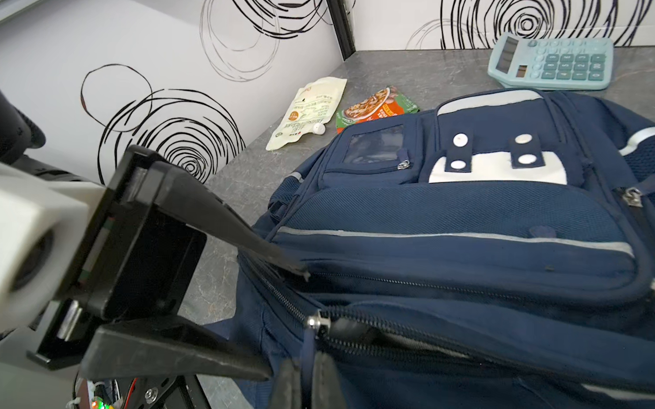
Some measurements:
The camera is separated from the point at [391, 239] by 9in.
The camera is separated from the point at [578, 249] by 7in.
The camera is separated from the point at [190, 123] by 26in.
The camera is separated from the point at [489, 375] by 6in.
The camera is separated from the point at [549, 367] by 6in.
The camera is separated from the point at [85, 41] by 19in.
